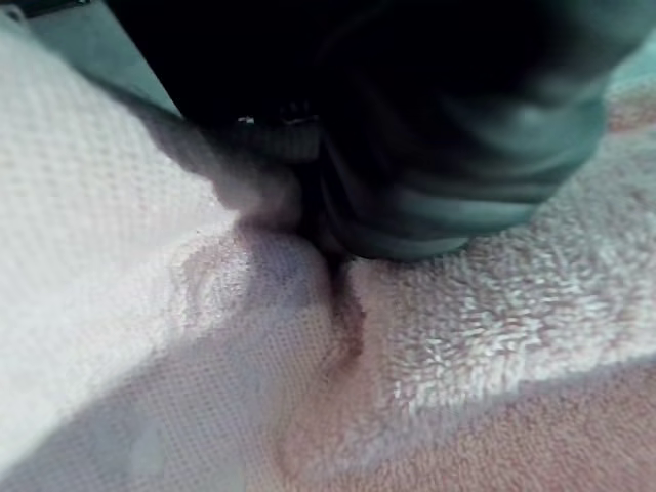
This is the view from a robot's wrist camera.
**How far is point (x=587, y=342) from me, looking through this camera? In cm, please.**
about 7.7cm

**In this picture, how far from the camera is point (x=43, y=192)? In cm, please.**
about 5.9cm

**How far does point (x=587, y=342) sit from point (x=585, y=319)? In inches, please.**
about 0.2in

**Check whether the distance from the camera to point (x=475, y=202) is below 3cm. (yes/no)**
no

